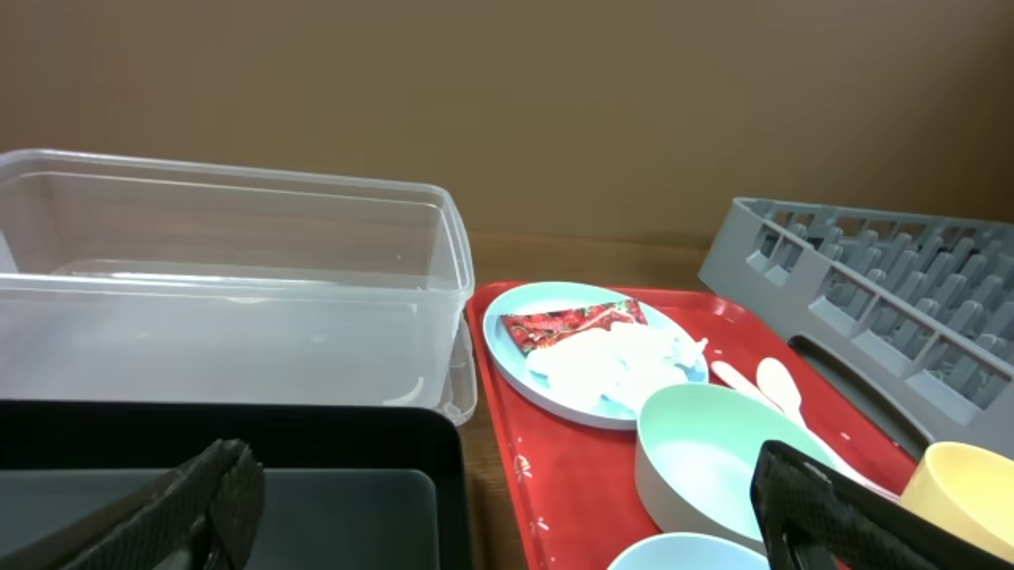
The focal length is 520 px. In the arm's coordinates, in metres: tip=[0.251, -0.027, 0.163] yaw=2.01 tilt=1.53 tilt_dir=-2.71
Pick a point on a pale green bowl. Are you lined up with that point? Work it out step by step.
Pale green bowl: at (720, 459)
Spot straight below the gripper: below the picture
Offset right in the picture ~ 0.168 m
Offset up in the picture ~ 0.173 m
Picture right, in the arm's axes = (cos(yaw), sin(yaw)) = (cos(2.01), sin(2.01)) = (-0.425, 0.905)
Picture up, in the arm's axes = (-sin(yaw), cos(yaw)) = (-0.905, -0.425)
Move = offset right * picture right + offset up * picture up = 0.168 * (-0.425, 0.905) + 0.173 * (-0.905, -0.425) = (-0.228, 0.079) m
Goal = tip + move = (0.251, -0.027) + (-0.228, 0.079) = (0.023, 0.052) m
Length of the move = sqrt((-0.228)**2 + 0.079**2) = 0.241 m
Lined up (within 0.02 m)? 0.241 >= 0.02, so no
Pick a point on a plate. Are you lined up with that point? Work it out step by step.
Plate: at (547, 298)
Spot straight below the gripper: below the picture
Offset right in the picture ~ 0.062 m
Offset up in the picture ~ 0.346 m
Picture right, in the arm's axes = (cos(yaw), sin(yaw)) = (cos(2.01), sin(2.01)) = (-0.425, 0.905)
Picture up, in the arm's axes = (-sin(yaw), cos(yaw)) = (-0.905, -0.425)
Move = offset right * picture right + offset up * picture up = 0.062 * (-0.425, 0.905) + 0.346 * (-0.905, -0.425) = (-0.339, -0.091) m
Goal = tip + move = (0.251, -0.027) + (-0.339, -0.091) = (-0.088, -0.118) m
Length of the move = sqrt((-0.339)**2 + (-0.091)**2) = 0.351 m
Lined up (within 0.02 m)? 0.351 >= 0.02, so no
